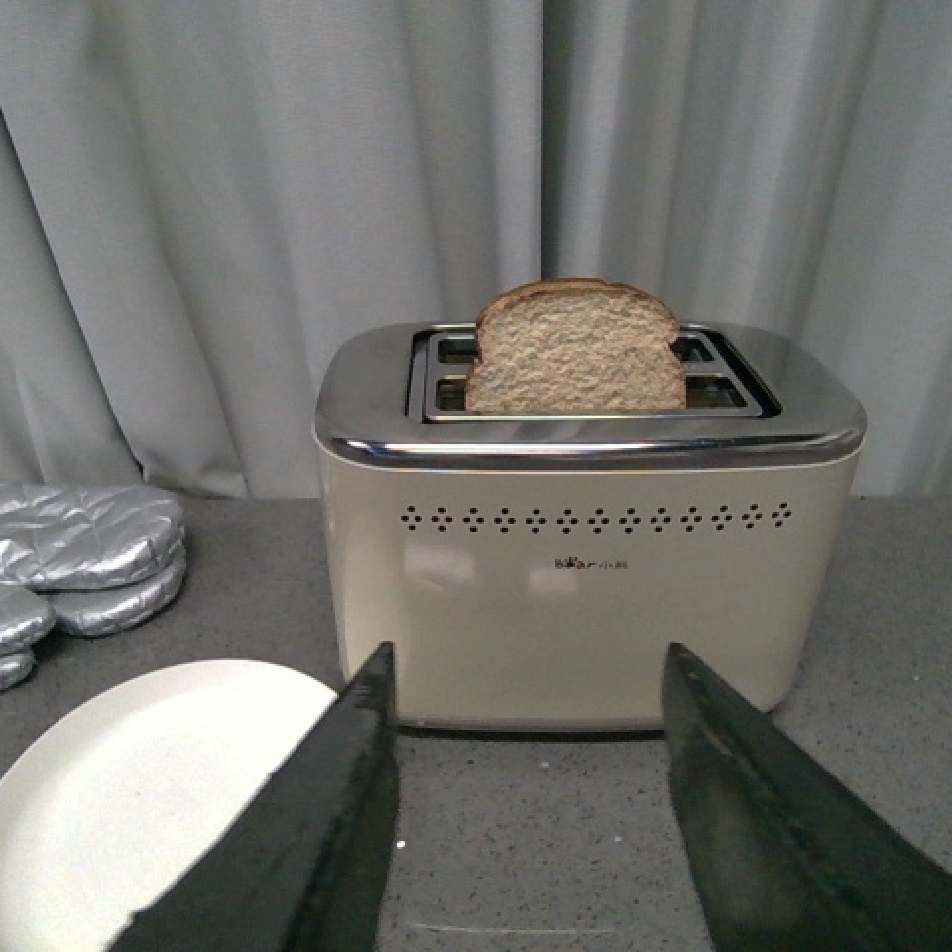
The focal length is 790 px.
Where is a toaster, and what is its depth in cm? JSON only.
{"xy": [530, 556], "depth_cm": 34.5}
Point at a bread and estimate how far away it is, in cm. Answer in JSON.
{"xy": [570, 346], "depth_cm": 34.9}
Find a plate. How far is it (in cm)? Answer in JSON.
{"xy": [127, 788], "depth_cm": 39.1}
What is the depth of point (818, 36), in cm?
47.1
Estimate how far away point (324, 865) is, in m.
0.063
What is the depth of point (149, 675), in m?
0.439
